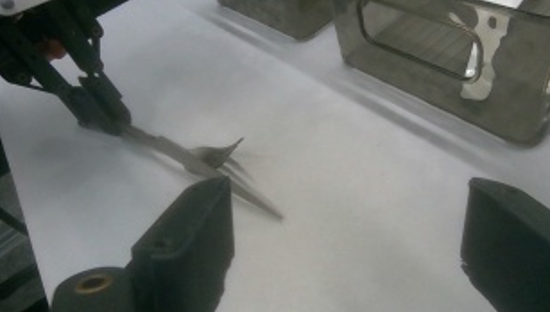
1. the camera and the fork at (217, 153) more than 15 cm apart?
Yes.
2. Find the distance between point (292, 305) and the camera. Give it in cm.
About 18.1 cm.
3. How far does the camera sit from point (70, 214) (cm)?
About 27.4 cm.
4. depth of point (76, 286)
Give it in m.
About 0.065 m.
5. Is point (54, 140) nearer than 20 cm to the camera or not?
No.
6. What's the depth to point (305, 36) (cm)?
About 32.7 cm.
